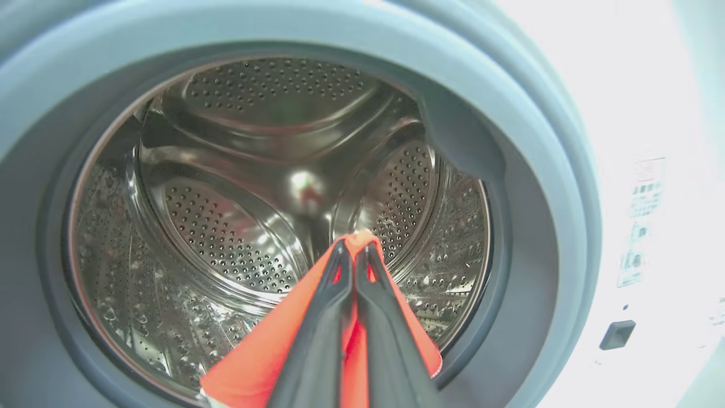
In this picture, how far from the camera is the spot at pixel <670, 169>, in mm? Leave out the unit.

138

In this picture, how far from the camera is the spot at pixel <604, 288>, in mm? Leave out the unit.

177

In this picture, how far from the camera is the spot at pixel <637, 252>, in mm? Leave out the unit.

161

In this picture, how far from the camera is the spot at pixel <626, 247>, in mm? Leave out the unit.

161

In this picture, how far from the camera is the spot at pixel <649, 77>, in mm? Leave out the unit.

120

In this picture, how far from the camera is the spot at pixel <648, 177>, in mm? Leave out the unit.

141

